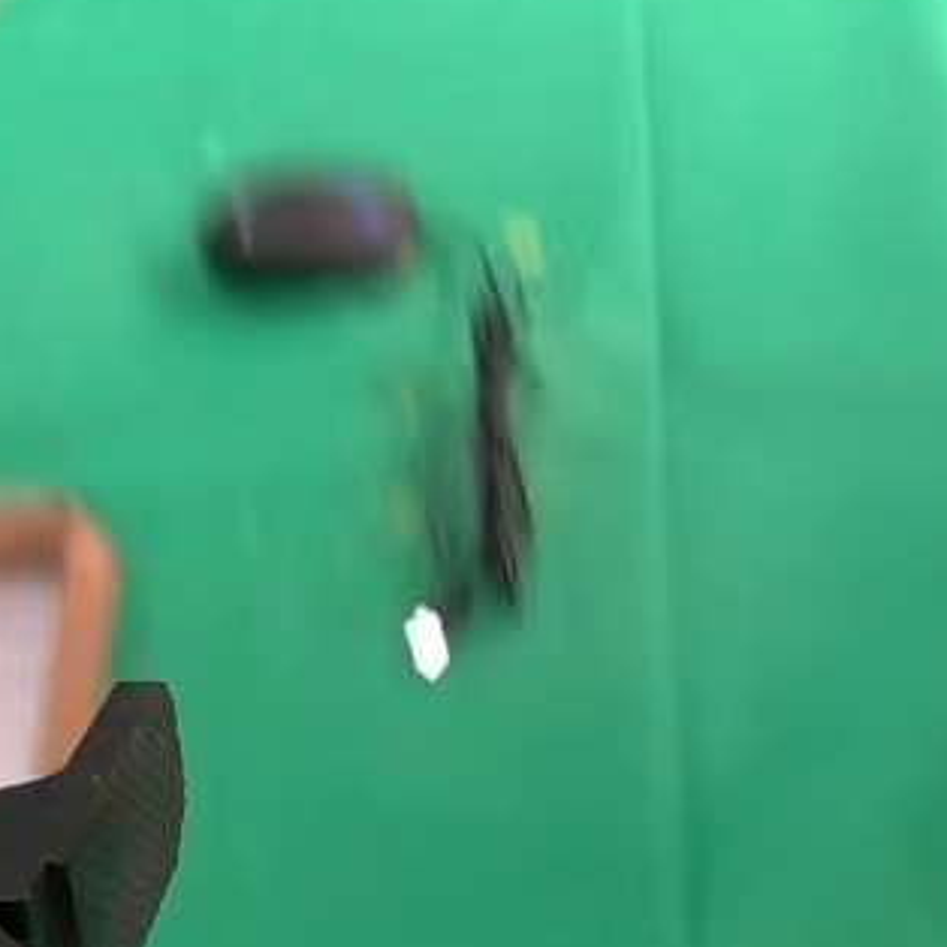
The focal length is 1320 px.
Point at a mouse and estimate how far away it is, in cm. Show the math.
Location: (303, 224)
Opposite edges: (203, 227), (417, 227)
Apparent size = 417 - 203 = 214 px
True size ≈ 9.5 cm
Depth = focal length * true size / apparent size = 1320 * 9.5 / 214 = 58.6 cm
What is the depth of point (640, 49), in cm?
60.9
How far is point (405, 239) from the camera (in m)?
0.579
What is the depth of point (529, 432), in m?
0.533
